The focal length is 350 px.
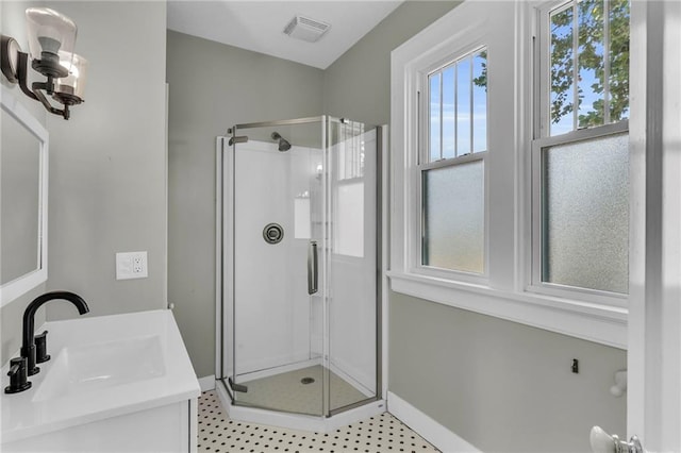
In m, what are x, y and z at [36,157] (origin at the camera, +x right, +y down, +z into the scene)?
(-1.15, -0.26, 1.33)

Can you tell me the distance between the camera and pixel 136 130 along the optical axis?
1754 mm

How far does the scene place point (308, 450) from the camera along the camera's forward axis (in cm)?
193

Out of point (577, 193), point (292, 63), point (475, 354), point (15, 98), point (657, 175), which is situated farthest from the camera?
point (292, 63)

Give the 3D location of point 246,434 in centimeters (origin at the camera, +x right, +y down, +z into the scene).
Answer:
(-56, 123, 209)

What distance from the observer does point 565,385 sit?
1.38 meters

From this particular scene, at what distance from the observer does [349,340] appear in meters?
2.38

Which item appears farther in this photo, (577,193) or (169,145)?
(169,145)

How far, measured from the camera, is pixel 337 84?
2.96m

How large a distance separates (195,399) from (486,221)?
4.72 feet

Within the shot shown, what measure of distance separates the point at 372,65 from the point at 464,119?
3.08ft

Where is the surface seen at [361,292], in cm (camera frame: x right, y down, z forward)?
(14, 45, 241)

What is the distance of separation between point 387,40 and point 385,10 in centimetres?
18

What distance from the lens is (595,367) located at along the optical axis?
1.29m

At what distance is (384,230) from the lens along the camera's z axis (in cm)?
237

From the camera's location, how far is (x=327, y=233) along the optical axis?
91.5 inches

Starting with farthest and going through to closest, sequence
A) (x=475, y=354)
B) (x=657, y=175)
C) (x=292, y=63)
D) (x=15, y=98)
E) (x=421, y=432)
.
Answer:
(x=292, y=63)
(x=421, y=432)
(x=475, y=354)
(x=15, y=98)
(x=657, y=175)

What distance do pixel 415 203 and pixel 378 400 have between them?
1338 millimetres

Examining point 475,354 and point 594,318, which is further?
point 475,354

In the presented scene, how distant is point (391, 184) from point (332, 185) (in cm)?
39

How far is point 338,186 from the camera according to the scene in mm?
2324

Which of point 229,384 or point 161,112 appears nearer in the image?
point 161,112

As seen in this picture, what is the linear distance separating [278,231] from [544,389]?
1770 mm
